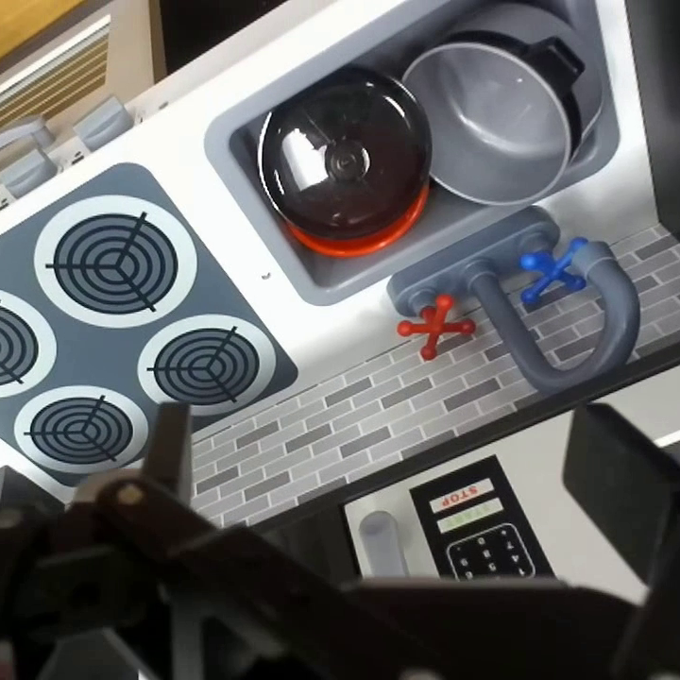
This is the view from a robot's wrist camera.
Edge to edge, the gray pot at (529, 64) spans 13.2 centimeters.
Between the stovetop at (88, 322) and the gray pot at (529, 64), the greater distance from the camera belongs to the stovetop.
